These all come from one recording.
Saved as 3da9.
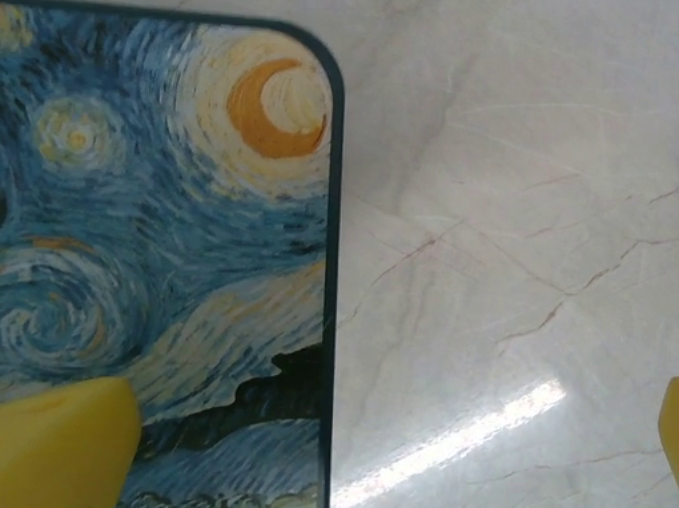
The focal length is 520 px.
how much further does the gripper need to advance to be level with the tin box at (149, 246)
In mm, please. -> Roughly 17 millimeters.
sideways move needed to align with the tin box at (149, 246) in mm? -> That's 47 millimeters to the left.
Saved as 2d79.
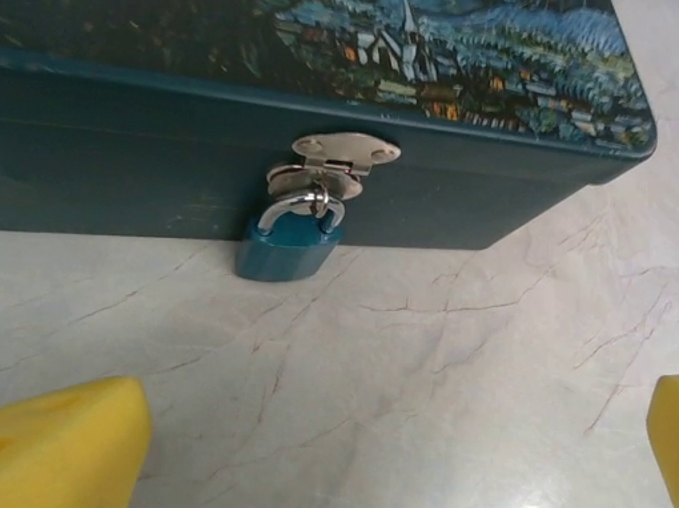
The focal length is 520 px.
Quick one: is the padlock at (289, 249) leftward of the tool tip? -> Yes
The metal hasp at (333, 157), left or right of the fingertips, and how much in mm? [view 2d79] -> My estimate is 13 millimeters to the left.
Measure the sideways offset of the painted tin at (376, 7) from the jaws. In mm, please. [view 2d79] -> Close to 5 millimeters to the left.
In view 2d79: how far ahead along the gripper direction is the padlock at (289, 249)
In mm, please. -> 51 millimeters forward.
